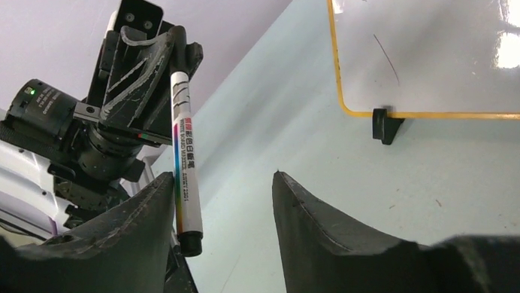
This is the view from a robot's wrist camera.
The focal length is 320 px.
### Would swinging the camera left bring the whiteboard seen at x=436, y=19 closer to the middle of the image?
no

### Turning the image 90 degrees counterclockwise, in which half would the whiteboard seen at x=436, y=19 land, top or bottom?
top

